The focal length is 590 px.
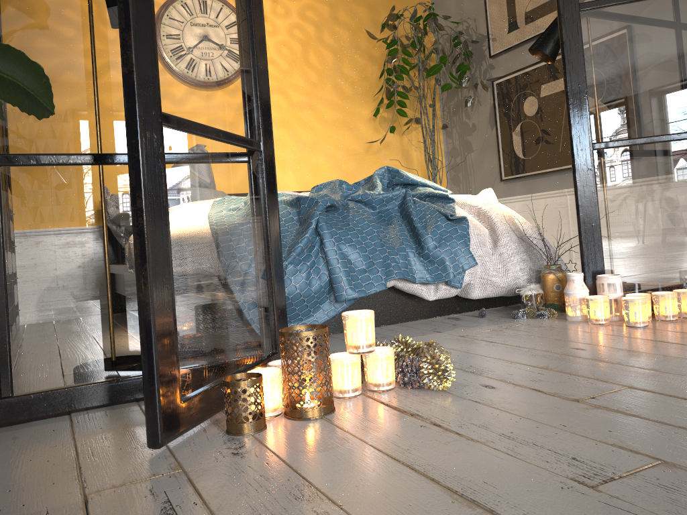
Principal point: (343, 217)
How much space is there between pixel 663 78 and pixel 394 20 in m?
2.73

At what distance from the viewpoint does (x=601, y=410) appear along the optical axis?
3.87ft

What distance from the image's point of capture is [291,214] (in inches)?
92.4

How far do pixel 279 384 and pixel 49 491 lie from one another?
48 cm

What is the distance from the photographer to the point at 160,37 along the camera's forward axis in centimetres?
126

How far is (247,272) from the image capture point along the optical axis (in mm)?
1546

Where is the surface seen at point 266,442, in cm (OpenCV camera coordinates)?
(-15, 43, 115)

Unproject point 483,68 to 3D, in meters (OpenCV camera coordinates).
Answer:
(1.14, -1.21, 4.84)

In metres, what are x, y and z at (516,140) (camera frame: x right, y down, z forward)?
(1.32, -0.58, 4.52)

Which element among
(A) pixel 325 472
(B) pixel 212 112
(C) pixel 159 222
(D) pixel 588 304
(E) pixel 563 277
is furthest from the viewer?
(E) pixel 563 277

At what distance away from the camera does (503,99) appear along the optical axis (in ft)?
15.2

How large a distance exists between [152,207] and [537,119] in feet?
12.1

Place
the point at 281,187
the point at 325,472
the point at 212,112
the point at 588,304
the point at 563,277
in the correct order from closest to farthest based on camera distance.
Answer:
the point at 325,472
the point at 212,112
the point at 588,304
the point at 563,277
the point at 281,187

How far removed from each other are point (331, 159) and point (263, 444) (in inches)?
149

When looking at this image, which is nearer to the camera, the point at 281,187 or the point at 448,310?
the point at 448,310

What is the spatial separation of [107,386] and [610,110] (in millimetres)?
2007

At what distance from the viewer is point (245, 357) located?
1.50 meters

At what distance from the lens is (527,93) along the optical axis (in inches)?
173

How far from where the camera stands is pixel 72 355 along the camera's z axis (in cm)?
148

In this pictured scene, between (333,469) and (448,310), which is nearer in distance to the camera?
(333,469)

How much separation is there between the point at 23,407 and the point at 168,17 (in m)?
0.98

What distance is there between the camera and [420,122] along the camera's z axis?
4.79 metres

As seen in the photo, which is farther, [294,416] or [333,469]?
[294,416]
